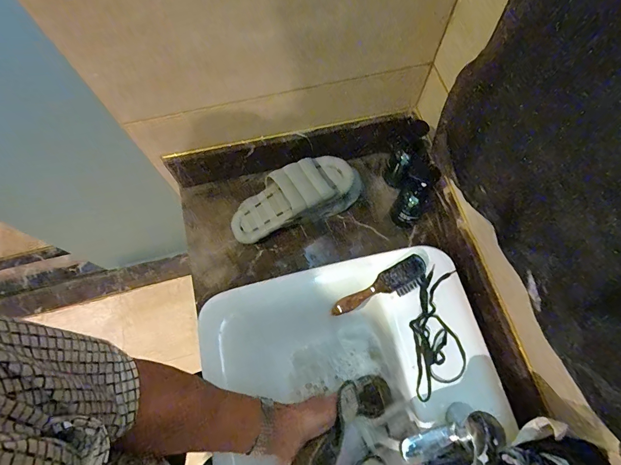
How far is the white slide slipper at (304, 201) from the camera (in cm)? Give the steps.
Edges: (230, 223), (360, 176)
Real size across the line of sight ≈ 29.6 cm
Size in the image = √((360 - 230)² + (223 - 176)²) = 138 px
Focal length ≈ 350 px
Distance = focal length × real size / size in the image = 350 × 29.6 / 138 = 75.1 cm
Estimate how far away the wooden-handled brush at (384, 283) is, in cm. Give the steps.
Edges: (333, 315), (425, 262)
Real size across the line of sight ≈ 17.9 cm
Size in the image = √((425 - 333)² + (315 - 262)²) = 106 px
Distance = focal length × real size / size in the image = 350 × 17.9 / 106 = 59.1 cm
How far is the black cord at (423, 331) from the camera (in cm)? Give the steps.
Edges: (432, 268), (443, 384)
Real size across the line of sight ≈ 18.9 cm
Size in the image = √((443 - 432)² + (384 - 268)²) = 117 px
Distance = focal length × real size / size in the image = 350 × 18.9 / 117 = 56.5 cm
